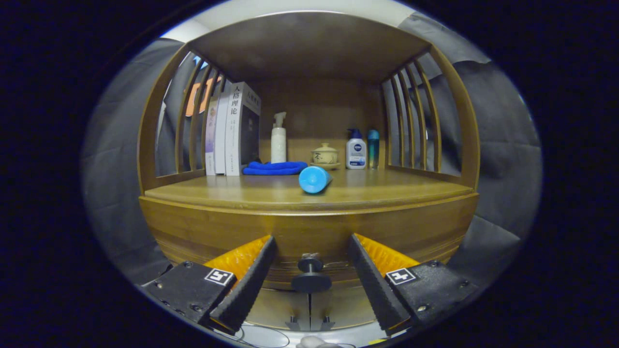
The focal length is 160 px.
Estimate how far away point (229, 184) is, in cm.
22.6
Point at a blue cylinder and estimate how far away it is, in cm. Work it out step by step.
Pixel: (314, 179)
Edge pixels: (302, 170), (324, 189)
Span in pixels = sqrt((324 - 302)^2 + (189 - 170)^2) = 29 px
Physical span: about 3.3 cm
Depth = focal length * physical span / span in pixels = 160 * 3.3 / 29 = 18.2 cm
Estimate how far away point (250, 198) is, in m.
0.15
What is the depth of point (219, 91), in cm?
32.4
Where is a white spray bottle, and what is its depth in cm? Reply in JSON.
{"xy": [278, 139], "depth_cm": 43.1}
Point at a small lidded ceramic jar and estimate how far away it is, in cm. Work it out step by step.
Pixel: (324, 155)
Edge pixels: (312, 156), (338, 156)
Span in pixels = 338 - 312 = 26 px
Physical span: about 7.1 cm
Depth = focal length * physical span / span in pixels = 160 * 7.1 / 26 = 43.7 cm
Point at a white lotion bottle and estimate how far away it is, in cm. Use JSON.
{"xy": [356, 150], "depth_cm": 44.9}
